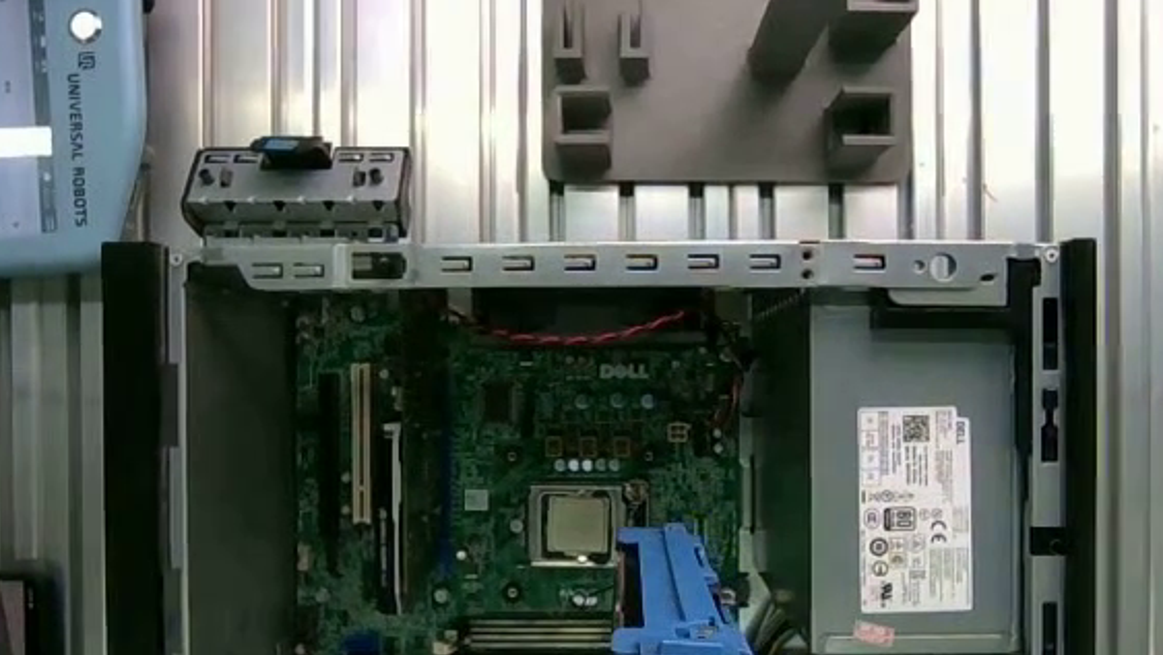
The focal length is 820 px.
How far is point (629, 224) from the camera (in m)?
0.464
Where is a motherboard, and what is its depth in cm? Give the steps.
Position in the image: (476, 461)
Opposite edges: (298, 527), (740, 527)
Apparent size = 740 - 298 = 442 px
True size ≈ 24.2 cm
Distance from the camera = focal length * true size / apparent size = 820 * 24.2 / 442 = 44.9 cm
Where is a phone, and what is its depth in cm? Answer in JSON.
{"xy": [17, 635], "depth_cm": 44.9}
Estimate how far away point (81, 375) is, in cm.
46.1
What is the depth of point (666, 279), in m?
0.291
